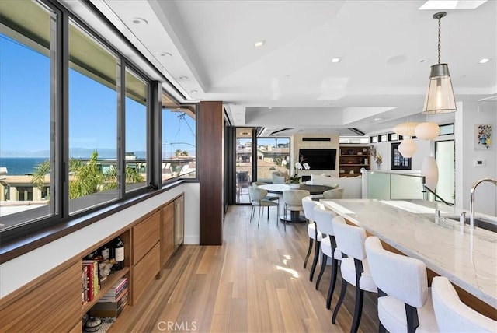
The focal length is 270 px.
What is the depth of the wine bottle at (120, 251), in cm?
244.1
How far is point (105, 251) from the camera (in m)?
2.39
